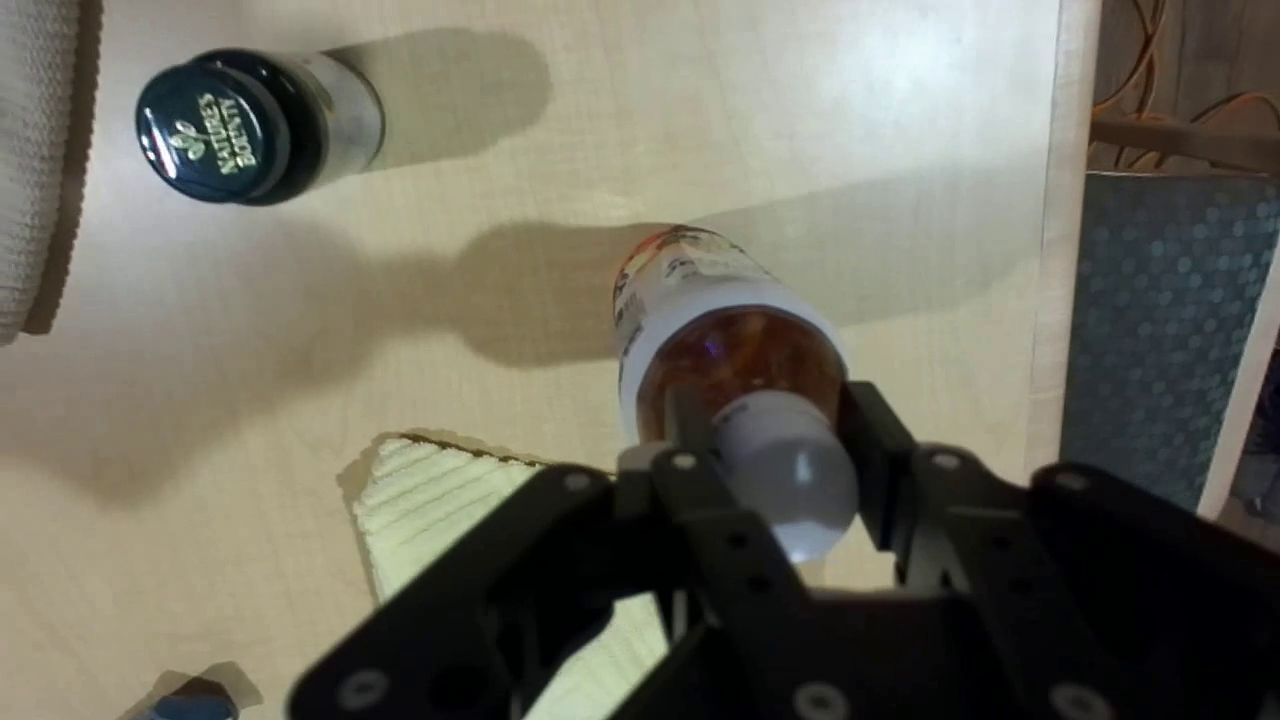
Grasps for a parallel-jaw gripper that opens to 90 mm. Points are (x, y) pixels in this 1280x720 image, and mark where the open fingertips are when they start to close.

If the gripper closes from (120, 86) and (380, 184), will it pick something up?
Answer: Yes

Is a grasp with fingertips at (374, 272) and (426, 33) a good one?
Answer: No

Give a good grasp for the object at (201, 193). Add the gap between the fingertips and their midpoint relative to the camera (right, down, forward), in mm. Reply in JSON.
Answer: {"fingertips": [[221, 11], [293, 232]], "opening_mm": 71, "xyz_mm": [-128, -78, 244]}

